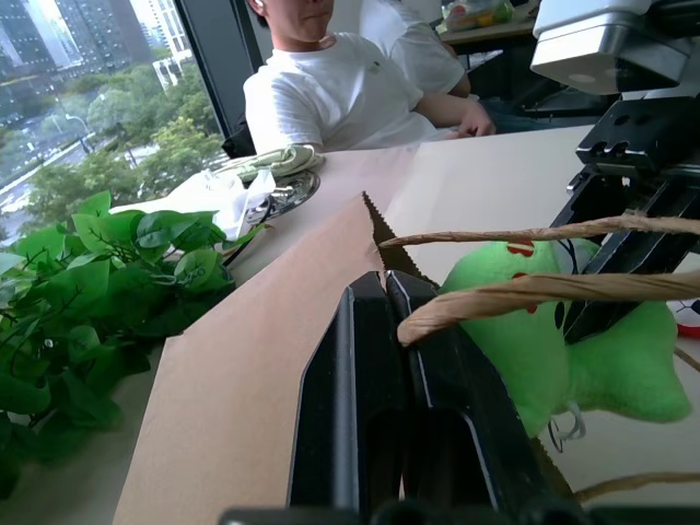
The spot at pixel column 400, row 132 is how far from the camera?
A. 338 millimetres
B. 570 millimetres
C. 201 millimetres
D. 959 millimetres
D.
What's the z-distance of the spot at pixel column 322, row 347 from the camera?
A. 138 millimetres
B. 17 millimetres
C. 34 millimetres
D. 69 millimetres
D.
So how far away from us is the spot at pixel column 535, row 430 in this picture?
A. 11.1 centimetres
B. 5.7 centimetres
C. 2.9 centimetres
A.
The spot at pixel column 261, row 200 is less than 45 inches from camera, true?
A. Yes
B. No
A.
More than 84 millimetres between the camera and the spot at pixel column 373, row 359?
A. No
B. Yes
A.
